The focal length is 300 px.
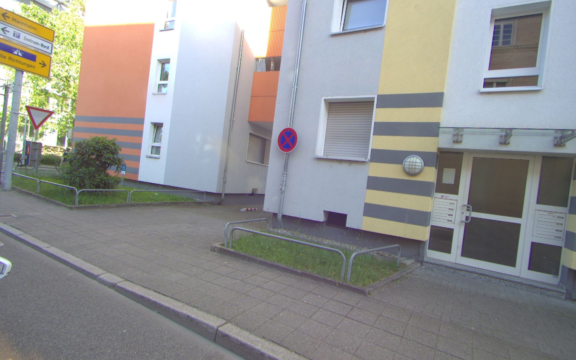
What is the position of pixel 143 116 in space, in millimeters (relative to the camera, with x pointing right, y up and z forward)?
(-6760, 3207, 13747)

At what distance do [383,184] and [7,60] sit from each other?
1159 centimetres

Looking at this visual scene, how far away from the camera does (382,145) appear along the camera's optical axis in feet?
20.2

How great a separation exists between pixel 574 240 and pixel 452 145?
7.66 feet

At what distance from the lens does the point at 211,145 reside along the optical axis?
1203 cm

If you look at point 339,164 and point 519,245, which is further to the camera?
point 339,164

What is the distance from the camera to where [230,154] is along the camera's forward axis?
1238 centimetres

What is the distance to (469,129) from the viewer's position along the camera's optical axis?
5459 mm

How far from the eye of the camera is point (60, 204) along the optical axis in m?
8.19

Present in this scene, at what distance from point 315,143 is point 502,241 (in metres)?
4.13

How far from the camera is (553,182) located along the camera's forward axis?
5120 millimetres

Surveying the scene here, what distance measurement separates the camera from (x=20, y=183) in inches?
399

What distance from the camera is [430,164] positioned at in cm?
570

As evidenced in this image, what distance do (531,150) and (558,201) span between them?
1.00 metres

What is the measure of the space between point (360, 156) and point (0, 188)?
12042 millimetres

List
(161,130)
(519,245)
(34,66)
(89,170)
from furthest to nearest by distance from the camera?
(161,130) → (34,66) → (89,170) → (519,245)

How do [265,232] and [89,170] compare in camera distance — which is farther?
[89,170]

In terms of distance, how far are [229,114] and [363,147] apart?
705 cm

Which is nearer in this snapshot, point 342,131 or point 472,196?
point 472,196

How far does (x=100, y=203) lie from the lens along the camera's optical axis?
8.64m

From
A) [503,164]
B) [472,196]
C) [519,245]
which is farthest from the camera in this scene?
[503,164]

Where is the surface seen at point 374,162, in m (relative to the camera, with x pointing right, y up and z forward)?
(1.80, 0.52, 6.24)

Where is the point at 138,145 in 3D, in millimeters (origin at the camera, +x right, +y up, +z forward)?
(-7096, 1947, 13884)
